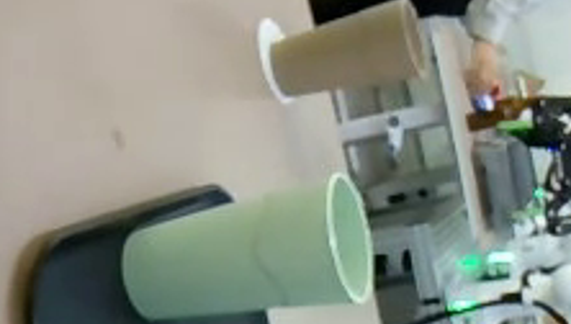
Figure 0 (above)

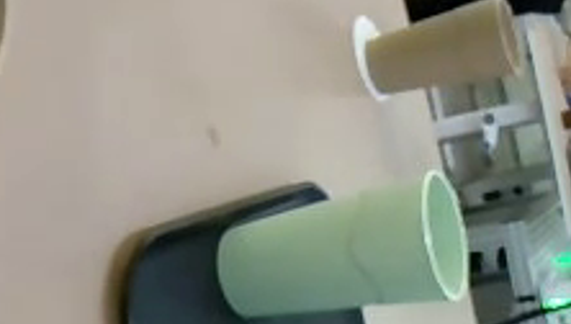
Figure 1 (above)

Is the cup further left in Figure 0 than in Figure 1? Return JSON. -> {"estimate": "yes"}
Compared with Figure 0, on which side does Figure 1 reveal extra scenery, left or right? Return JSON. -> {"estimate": "left"}
